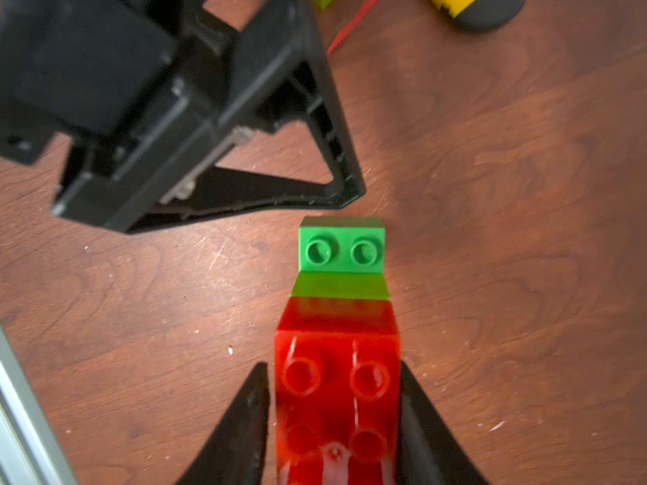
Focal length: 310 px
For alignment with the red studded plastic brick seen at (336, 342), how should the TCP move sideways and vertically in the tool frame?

right by 0.0 inches and up by 1.0 inches

